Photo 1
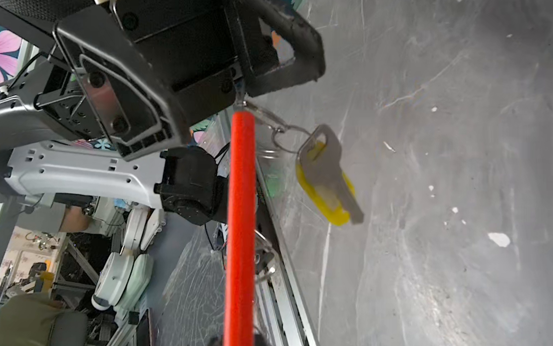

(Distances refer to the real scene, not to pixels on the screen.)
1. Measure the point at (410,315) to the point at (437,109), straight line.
17.0 centimeters
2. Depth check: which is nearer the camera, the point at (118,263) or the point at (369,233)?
the point at (369,233)
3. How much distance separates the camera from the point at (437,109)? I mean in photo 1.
32.7 centimeters
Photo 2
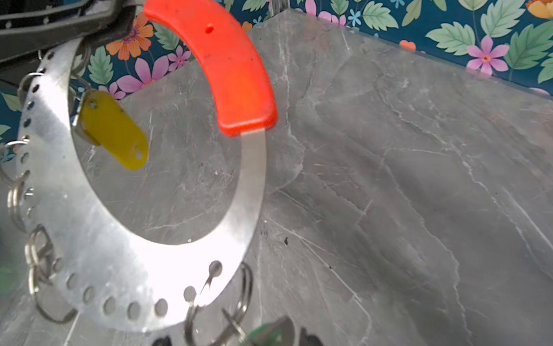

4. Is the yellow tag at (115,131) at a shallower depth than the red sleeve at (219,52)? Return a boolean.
false
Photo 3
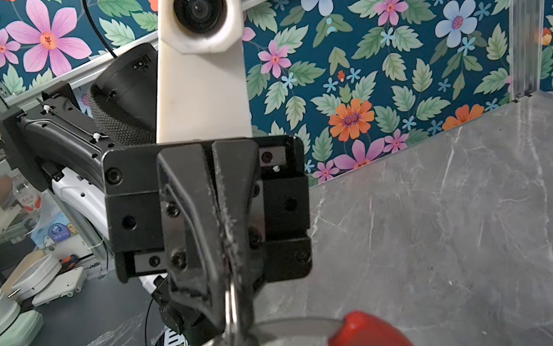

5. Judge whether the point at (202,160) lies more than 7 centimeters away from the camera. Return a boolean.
true
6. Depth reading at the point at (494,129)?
72.4 centimeters
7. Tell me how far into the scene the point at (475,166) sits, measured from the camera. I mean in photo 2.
43.5 centimeters
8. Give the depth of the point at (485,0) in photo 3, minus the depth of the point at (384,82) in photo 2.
17.2 centimeters
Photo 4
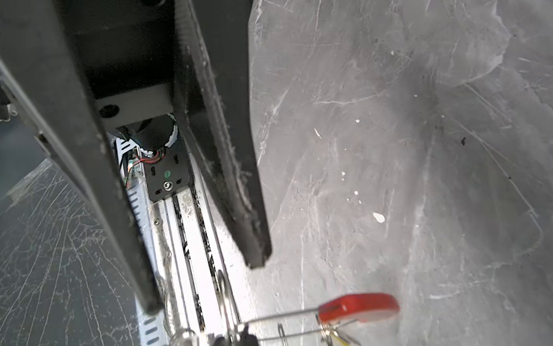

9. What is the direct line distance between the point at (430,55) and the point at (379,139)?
12.7 centimeters
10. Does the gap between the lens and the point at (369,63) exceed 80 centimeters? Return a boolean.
false
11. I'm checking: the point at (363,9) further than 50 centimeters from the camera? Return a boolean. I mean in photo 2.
true
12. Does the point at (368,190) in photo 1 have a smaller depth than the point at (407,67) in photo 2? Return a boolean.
true
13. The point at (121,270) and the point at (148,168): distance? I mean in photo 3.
5.2 centimeters
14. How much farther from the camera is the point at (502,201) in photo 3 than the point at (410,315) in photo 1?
28.2 centimeters
